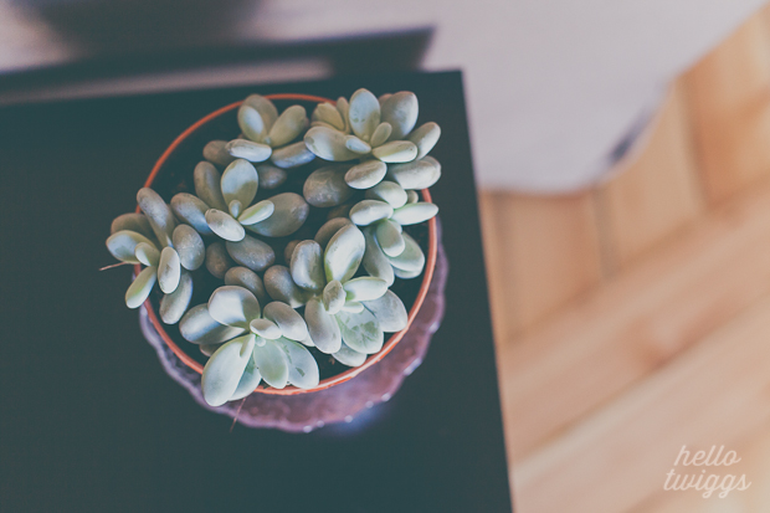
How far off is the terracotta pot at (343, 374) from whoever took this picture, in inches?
~9.8 inches
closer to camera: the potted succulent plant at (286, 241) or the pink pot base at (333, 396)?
the potted succulent plant
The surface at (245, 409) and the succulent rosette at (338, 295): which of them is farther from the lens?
the surface at (245, 409)
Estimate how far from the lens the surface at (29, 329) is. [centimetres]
~32.5 centimetres
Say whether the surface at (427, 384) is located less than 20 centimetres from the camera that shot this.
nope
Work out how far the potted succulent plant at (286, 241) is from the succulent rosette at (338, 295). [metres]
~0.048 metres
